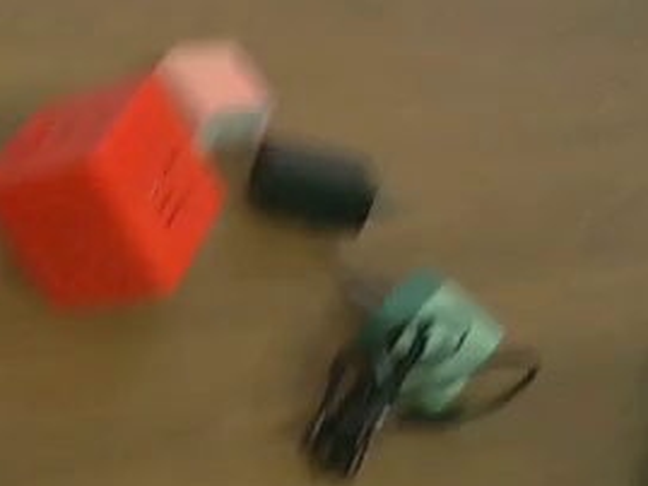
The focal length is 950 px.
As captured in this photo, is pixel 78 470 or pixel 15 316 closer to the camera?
pixel 78 470

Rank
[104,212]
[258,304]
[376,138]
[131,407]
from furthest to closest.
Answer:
[376,138] > [258,304] > [131,407] > [104,212]

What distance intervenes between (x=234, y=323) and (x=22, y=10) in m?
0.207

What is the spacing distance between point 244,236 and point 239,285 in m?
0.029

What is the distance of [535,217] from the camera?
515 mm

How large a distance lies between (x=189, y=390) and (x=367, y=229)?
138 millimetres

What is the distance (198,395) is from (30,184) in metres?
0.104

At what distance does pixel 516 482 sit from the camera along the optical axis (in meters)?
0.391

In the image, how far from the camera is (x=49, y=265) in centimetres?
33.2

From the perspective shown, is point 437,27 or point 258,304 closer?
point 258,304

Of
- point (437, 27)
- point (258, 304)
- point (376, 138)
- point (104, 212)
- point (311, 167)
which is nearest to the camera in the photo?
point (104, 212)

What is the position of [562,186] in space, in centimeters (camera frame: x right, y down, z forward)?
(12.6, -3.1, 54.2)

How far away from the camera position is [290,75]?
1.691ft

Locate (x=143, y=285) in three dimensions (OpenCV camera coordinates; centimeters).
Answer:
(-6.3, 1.5, 32.5)

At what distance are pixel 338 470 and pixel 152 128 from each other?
14.1cm

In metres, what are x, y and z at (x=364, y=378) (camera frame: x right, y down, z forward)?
(0.014, 0.051, 0.361)

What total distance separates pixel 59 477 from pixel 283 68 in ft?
0.914

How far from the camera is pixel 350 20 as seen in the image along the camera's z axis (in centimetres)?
57.7

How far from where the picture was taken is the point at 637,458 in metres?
0.427

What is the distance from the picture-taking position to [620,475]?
41.6 centimetres

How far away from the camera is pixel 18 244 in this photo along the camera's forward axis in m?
0.331

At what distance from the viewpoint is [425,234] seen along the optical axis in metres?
0.471

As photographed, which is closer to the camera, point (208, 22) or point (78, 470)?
point (78, 470)
